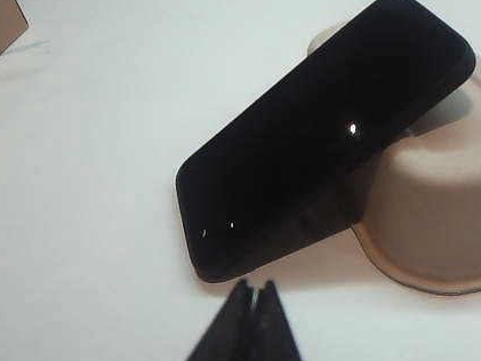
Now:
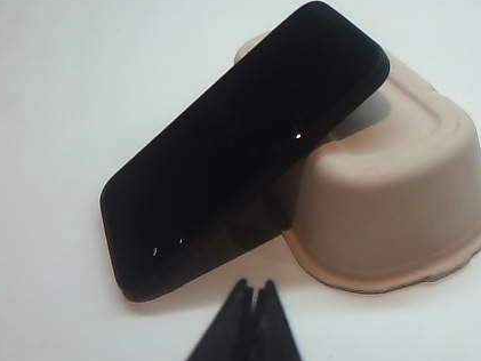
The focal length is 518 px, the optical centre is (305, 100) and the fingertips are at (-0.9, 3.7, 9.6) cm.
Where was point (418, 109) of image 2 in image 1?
out of view
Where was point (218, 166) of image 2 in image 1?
[291, 156]
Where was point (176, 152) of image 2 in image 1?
[249, 141]
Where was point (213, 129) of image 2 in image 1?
[286, 119]
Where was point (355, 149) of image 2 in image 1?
[434, 146]
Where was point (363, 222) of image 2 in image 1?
[440, 221]
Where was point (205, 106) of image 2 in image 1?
[279, 96]
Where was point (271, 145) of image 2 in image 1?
[344, 139]
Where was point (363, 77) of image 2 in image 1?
[448, 70]
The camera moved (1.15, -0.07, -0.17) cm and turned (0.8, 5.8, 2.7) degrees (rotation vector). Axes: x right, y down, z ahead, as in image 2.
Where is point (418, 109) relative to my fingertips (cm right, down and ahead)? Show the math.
In image 1: out of view, so can't triangulate
Depth by eye ≈ 25.0 cm
Right of the camera = (x - centre x) · depth / focal length = (418 - 305) · 25.0 / 518 = 5.5 cm
Down from the camera = (y - centre y) · depth / focal length = (109 - 100) · 25.0 / 518 = 0.4 cm
Offset = (right, down, depth) - fingertips = (5.5, 0.4, 25.0) - (-0.9, 3.7, 9.6) = (6.4, -3.3, 15.4) cm
Would closing now pinch that exact spot? no
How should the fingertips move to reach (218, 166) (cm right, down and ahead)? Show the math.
In image 1: (291, 156)
Lens distortion: small
With the camera's turn undone = (291, 156) rotated by (-0.8, -5.8, -2.7) degrees = (241, 166)
Disparity in x = 241 - 218 = 23 px
Pixels from centre = 241 - 305 = -64 px
Depth = (focal length · move right - pixels from centre · move ahead) / disparity = (518 · 1.15 - (-64) · (-0.17)) / 23 = (595.7 - 10.88) / 23 = 584.82 / 23 = 25.4 cm
Right of the camera = (x - centre x) · depth / focal length = (218 - 305) · 25.4 / 518 = -4.3 cm
Down from the camera = (y - centre y) · depth / focal length = (166 - 100) · 25.4 / 518 = 3.2 cm
Offset = (right, down, depth) - fingertips = (-4.3, 3.2, 25.4) - (-0.9, 3.7, 9.6) = (-3.4, -0.5, 15.8) cm
Would closing now pinch that exact spot? no
